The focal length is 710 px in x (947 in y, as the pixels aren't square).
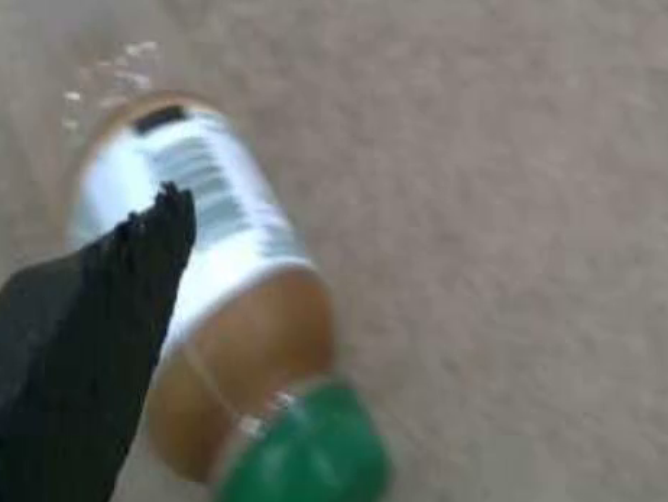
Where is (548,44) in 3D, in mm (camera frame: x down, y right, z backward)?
(-54, 75, -238)

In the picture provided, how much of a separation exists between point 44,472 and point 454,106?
177 mm

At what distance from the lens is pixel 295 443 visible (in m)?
0.157

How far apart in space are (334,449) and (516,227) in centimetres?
8.8

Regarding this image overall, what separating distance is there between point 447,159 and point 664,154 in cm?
7.0

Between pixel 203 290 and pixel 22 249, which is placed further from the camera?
pixel 22 249

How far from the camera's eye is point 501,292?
0.680ft

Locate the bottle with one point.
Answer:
(197, 274)

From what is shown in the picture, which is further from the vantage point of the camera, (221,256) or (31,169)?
(31,169)

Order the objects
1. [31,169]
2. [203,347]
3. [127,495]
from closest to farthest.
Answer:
[203,347]
[127,495]
[31,169]

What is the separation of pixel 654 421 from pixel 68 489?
0.155 metres

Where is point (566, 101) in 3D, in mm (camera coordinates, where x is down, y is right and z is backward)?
(-38, 78, -228)

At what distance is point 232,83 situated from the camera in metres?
0.251

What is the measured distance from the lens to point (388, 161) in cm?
23.0

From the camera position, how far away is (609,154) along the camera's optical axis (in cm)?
21.8

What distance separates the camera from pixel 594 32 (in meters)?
0.237

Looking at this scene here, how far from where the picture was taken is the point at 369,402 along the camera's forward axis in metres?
0.202

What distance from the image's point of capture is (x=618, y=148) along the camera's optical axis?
8.60 inches
